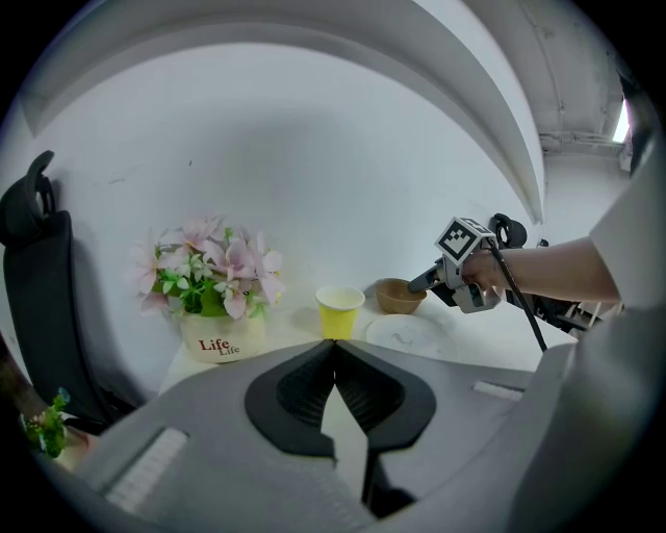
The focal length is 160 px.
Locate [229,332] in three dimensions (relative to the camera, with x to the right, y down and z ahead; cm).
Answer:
(-13.1, 8.5, 16.8)

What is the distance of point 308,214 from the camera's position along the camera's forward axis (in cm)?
28.0

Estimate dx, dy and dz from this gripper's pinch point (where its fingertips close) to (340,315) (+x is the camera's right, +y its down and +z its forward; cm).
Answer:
(0.2, 1.7, 10.3)

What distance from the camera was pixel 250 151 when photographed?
0.210m

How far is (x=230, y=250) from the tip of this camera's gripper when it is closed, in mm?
144

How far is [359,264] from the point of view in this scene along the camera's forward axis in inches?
13.81

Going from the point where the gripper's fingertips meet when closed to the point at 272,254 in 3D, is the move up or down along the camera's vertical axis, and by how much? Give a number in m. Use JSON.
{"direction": "up", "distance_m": 0.066}

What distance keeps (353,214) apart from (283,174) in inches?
6.05

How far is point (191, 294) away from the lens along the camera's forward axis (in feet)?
0.456

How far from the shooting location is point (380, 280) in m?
0.387

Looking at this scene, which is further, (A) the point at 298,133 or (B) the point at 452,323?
(B) the point at 452,323

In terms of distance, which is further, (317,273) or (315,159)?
(317,273)

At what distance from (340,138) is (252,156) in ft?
0.546

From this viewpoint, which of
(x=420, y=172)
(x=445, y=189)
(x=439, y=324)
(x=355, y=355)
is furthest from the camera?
(x=445, y=189)

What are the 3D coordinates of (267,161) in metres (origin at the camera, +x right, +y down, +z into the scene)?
(-0.111, -0.176, 0.227)

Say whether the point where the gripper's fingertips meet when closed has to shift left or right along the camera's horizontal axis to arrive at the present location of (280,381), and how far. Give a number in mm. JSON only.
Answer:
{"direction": "left", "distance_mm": 31}

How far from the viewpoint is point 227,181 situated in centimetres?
21.3

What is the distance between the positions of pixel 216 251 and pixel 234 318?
74mm

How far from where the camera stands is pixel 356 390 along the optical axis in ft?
0.262

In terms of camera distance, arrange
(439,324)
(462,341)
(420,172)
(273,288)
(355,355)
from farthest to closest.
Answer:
(420,172), (439,324), (462,341), (273,288), (355,355)

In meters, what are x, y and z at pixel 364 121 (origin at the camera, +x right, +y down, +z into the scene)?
(0.065, -0.300, 0.255)

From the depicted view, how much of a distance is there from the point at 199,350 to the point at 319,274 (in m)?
0.244

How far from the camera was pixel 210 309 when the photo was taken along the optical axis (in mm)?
137

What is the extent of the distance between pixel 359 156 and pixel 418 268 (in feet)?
1.114

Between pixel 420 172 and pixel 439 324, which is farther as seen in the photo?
pixel 420 172

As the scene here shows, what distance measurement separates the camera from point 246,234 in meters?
0.172

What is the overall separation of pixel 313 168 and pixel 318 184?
0.032m
